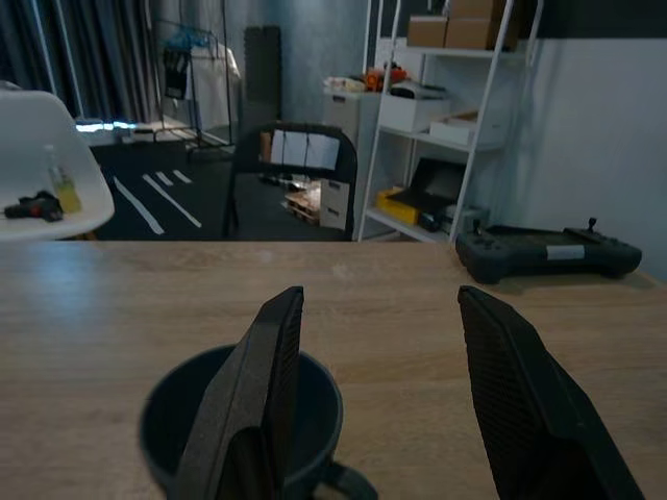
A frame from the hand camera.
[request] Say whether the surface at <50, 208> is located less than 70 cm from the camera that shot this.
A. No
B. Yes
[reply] A.
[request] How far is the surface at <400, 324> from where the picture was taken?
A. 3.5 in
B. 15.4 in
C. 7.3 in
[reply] B.
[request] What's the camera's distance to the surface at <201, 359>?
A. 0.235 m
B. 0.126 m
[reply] A.
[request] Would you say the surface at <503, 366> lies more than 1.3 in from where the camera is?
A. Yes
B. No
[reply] A.
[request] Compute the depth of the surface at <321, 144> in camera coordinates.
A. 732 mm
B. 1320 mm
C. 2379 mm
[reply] B.
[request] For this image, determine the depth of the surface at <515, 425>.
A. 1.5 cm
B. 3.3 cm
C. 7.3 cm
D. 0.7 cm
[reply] C.
